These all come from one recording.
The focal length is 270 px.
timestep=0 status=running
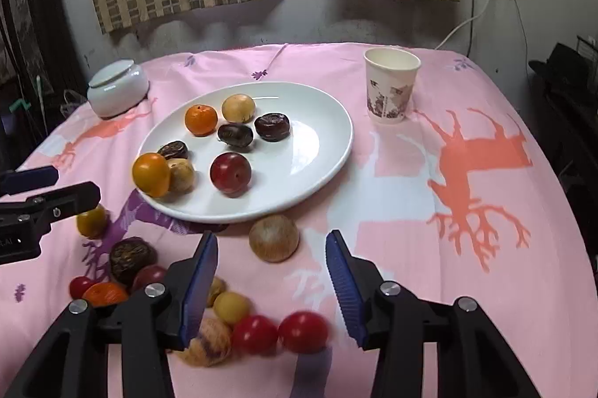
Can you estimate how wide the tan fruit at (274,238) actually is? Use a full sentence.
The tan fruit at (274,238) is approximately 1.6 in in width.
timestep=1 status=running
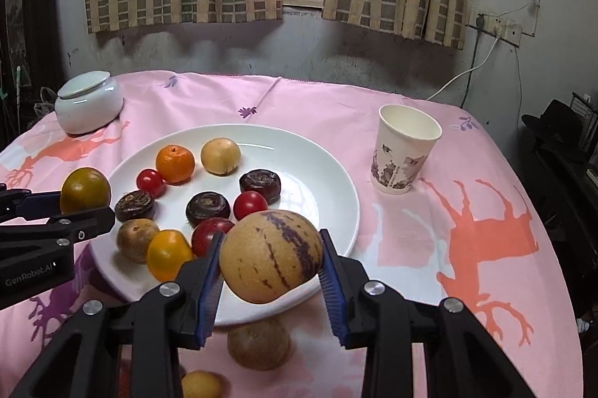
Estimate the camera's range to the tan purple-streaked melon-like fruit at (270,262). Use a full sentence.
Measured from the camera, the tan purple-streaked melon-like fruit at (270,262) is 3.4 in away.
